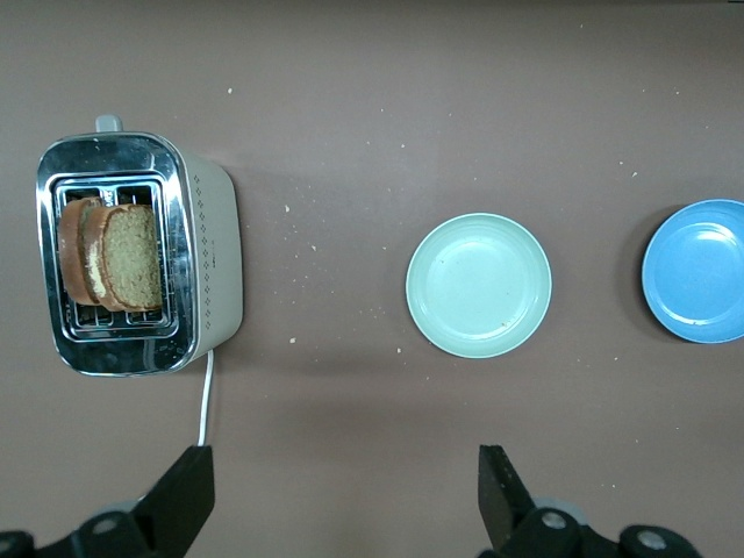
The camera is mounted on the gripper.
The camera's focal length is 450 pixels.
On which side of the toaster at column 117, row 165, right or left as the camera sees it, should a brace go so it doesn't tip when the gripper pushes it sideways?
Answer: left
Turning the photo 90 degrees so its right edge becomes the bottom, would the toaster at column 117, row 165 be below or above the gripper?
Answer: above
